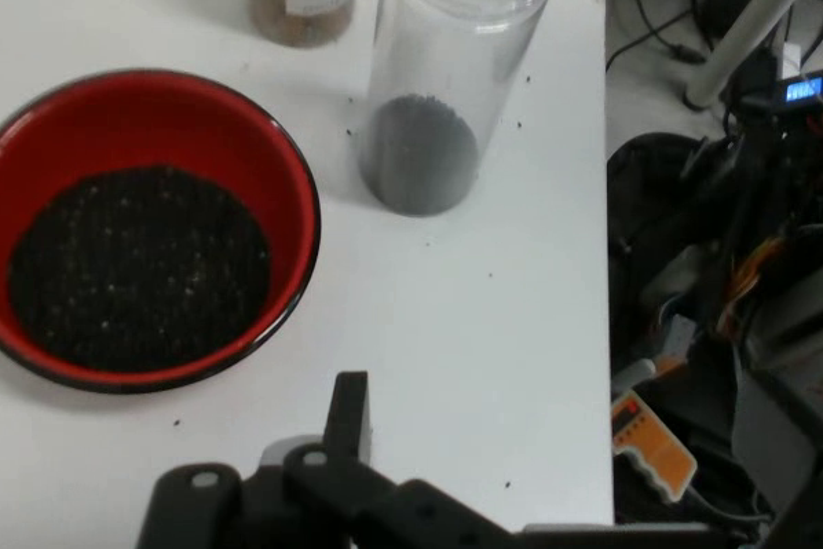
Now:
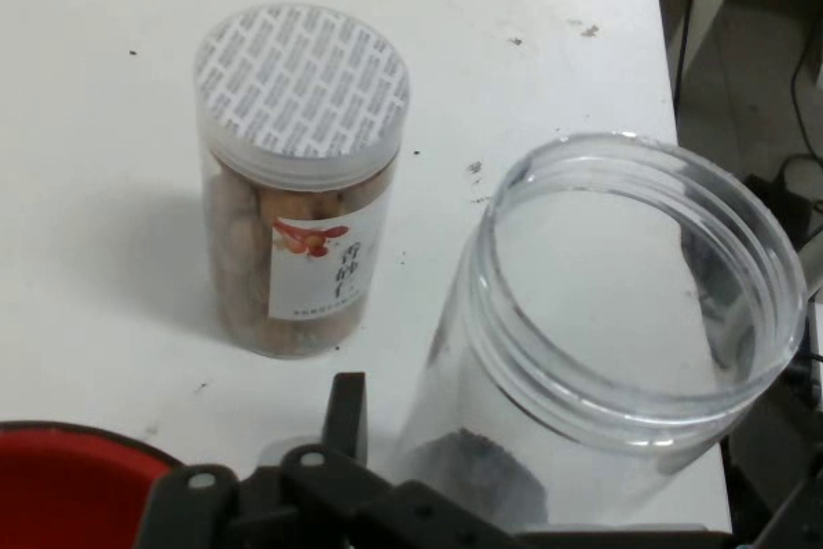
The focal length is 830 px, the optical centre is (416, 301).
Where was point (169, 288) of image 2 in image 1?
out of view
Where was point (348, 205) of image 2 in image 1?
out of view
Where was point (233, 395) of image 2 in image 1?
[266, 73]
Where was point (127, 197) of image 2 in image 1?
out of view
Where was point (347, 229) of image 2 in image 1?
out of view
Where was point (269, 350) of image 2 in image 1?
[288, 41]
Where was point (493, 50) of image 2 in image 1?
out of view
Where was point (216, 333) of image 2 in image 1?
[251, 31]
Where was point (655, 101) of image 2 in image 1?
out of view
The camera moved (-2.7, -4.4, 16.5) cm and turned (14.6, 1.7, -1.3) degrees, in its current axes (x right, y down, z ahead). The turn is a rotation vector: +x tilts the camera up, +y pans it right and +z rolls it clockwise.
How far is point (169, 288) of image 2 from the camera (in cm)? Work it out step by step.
In image 1: out of view, so can't triangulate
Depth by eye ≈ 33.9 cm
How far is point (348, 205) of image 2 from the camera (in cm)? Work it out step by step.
In image 1: out of view, so can't triangulate
Depth by eye ≈ 25.7 cm
